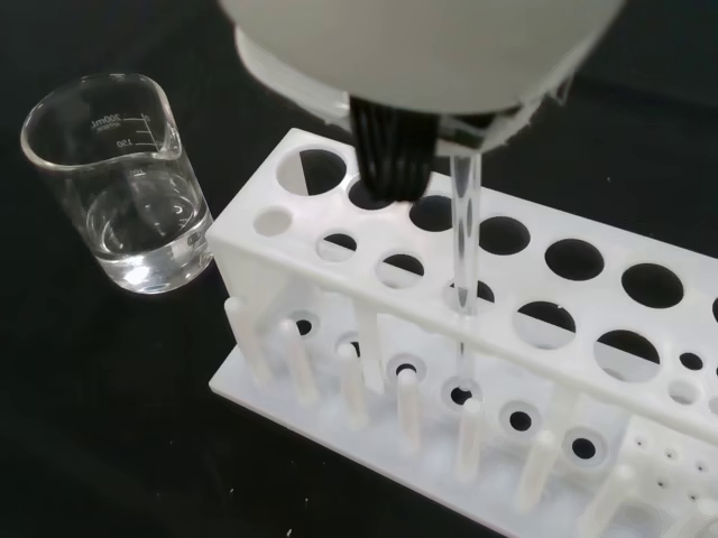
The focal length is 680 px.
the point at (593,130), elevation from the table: 0 mm
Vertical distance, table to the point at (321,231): 89 mm
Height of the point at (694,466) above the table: 19 mm
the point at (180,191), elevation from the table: 56 mm
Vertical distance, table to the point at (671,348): 88 mm
